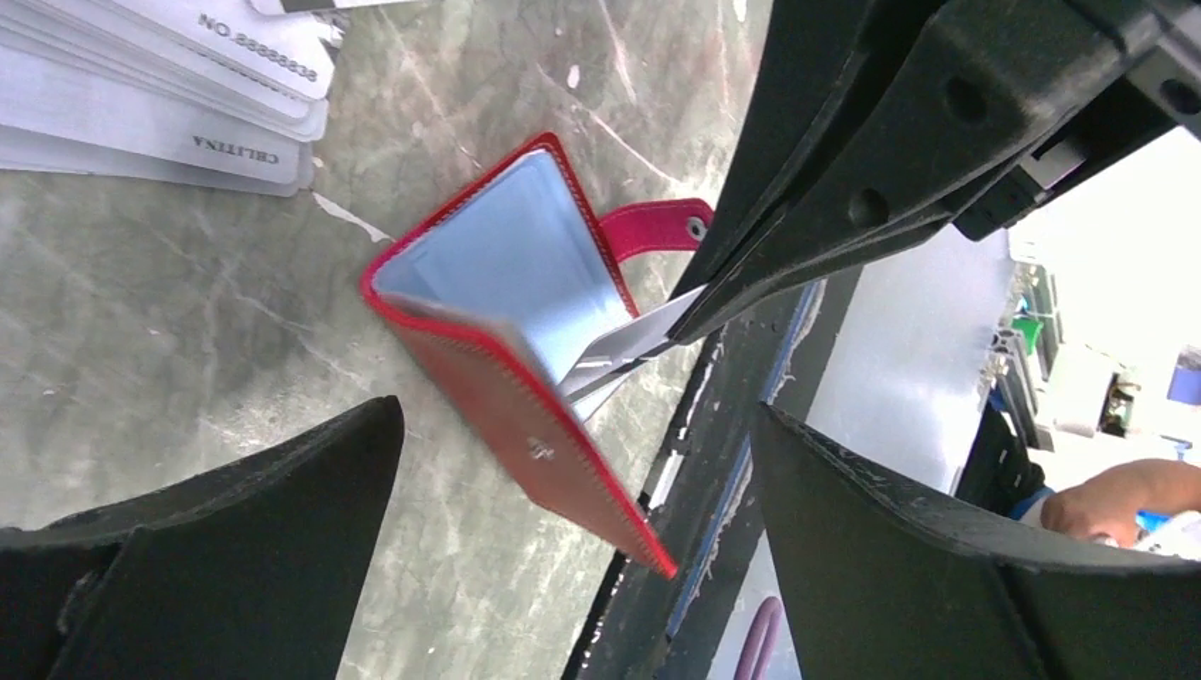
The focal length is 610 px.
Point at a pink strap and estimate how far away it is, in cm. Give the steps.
Location: (660, 225)
Edge pixels: (653, 201), (661, 250)
Apparent size = √((661 - 653)² + (250 - 201)²) = 50 px
True size ≈ 2.0 cm
Distance = focal length · true size / apparent size = 610 · 2.0 / 50 = 24.4 cm
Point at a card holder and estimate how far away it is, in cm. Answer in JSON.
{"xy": [510, 258], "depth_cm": 21.3}
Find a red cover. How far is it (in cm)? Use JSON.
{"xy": [581, 485], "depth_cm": 16.7}
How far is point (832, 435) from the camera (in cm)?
42.7
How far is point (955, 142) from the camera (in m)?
0.095
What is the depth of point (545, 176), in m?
0.214
